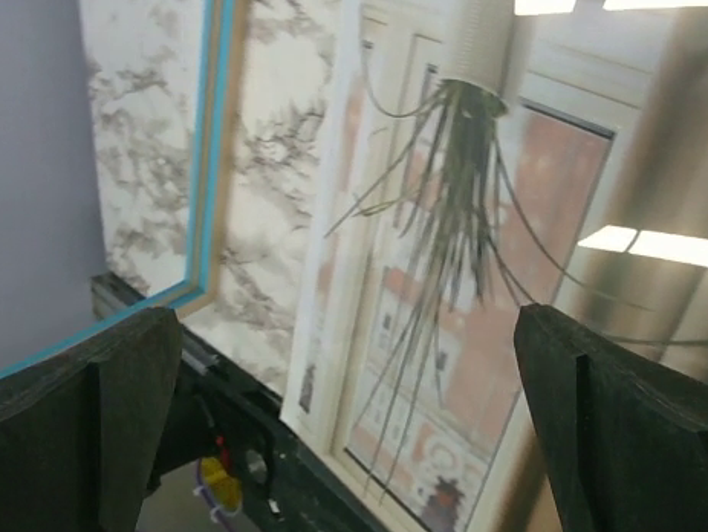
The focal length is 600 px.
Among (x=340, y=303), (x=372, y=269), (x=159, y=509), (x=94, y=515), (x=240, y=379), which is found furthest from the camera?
(x=159, y=509)

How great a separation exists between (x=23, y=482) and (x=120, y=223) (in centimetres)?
60.5

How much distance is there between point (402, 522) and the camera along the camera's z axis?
1.272 ft

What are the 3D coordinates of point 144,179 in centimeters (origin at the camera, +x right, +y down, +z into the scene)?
(-20.1, -8.3, 57.7)

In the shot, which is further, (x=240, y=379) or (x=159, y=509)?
(x=159, y=509)

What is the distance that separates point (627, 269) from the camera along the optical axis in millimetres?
237

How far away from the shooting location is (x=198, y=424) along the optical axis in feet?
1.782

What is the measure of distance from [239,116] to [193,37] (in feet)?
0.272

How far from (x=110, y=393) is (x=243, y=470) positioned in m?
0.457

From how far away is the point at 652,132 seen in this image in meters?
0.217

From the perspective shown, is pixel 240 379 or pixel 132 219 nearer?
pixel 240 379

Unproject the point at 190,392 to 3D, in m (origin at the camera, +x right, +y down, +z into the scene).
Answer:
(-0.150, 0.115, 0.559)

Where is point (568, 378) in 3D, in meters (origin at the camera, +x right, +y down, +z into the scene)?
(0.041, 0.021, 0.114)

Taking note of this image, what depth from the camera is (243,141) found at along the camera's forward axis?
0.432m

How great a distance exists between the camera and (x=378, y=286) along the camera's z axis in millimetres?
352

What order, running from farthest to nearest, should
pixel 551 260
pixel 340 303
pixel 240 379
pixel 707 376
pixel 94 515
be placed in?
pixel 240 379, pixel 340 303, pixel 551 260, pixel 707 376, pixel 94 515

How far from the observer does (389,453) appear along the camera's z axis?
1.248 feet

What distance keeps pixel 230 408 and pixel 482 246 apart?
0.328 meters

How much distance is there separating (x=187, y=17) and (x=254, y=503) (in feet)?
1.357

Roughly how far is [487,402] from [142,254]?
430 millimetres

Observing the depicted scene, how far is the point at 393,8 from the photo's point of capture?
295 millimetres

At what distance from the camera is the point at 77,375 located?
0.101 meters

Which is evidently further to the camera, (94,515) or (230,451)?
(230,451)
